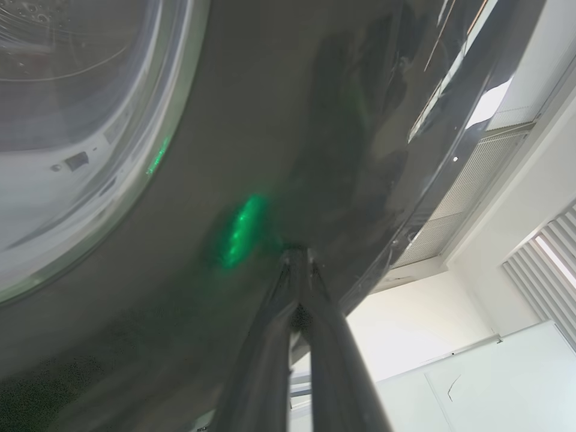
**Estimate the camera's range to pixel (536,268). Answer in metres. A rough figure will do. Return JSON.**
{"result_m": 1.8}

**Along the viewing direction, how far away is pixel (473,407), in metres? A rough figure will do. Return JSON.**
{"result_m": 1.1}

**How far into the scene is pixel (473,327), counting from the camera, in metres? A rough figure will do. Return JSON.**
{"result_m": 2.0}

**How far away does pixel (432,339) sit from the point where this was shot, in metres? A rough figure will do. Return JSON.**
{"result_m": 2.0}

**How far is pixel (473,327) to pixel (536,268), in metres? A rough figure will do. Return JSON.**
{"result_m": 0.6}

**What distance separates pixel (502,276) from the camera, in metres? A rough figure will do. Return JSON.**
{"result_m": 2.0}

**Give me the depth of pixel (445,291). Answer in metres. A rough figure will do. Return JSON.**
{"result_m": 2.2}

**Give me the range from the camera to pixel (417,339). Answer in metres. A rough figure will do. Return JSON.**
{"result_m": 2.0}

